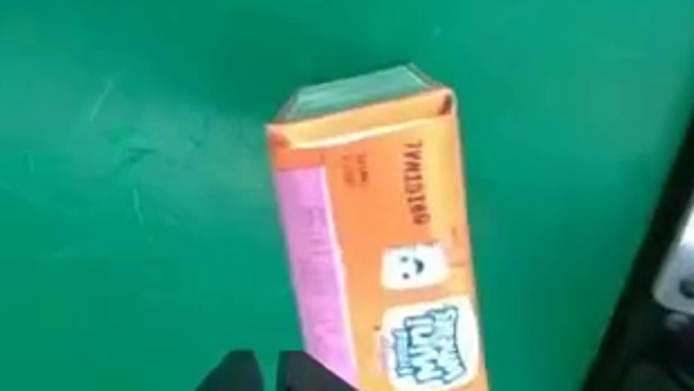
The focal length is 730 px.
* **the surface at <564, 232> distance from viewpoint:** 30 centimeters
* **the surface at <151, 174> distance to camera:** 29 centimeters
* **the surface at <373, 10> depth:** 28 centimeters
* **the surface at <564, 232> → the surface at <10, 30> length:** 23 centimeters
